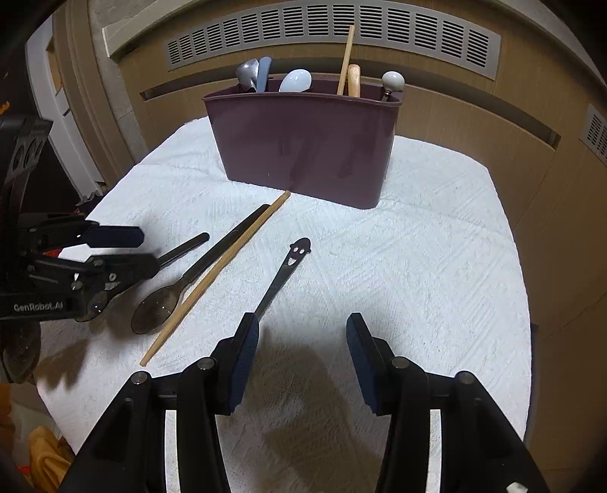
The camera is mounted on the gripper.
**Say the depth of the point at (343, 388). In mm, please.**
124 mm

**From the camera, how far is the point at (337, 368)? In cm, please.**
13 cm

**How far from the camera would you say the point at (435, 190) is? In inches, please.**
9 in

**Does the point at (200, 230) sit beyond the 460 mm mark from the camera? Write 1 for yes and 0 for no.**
0

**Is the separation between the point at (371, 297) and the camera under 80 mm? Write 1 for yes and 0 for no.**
0

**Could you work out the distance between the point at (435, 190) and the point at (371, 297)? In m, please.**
0.16 m

